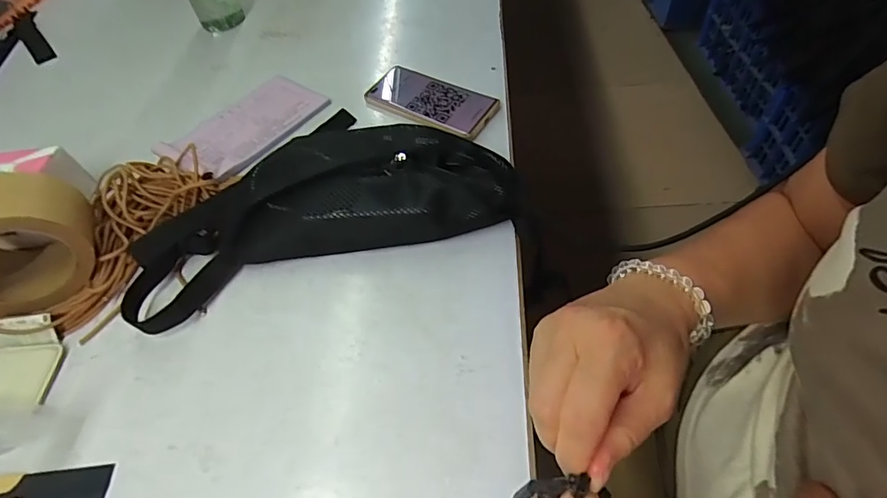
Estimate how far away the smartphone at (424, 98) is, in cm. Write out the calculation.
Edges: (376, 82), (489, 120)
Real span across the view ~ 15.1 cm
Span in pixels = sqrt((489 - 376)**2 + (120 - 82)**2) = 119 px
Focal length ~ 460 px
Depth = focal length * real span / span in pixels = 460 * 15.1 / 119 = 58.4 cm
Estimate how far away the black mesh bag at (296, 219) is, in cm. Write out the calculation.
Edges: (120, 304), (517, 176)
Real span across the view ~ 41.8 cm
Span in pixels = sqrt((517 - 120)**2 + (304 - 176)**2) = 417 px
Depth = focal length * real span / span in pixels = 460 * 41.8 / 417 = 46.1 cm
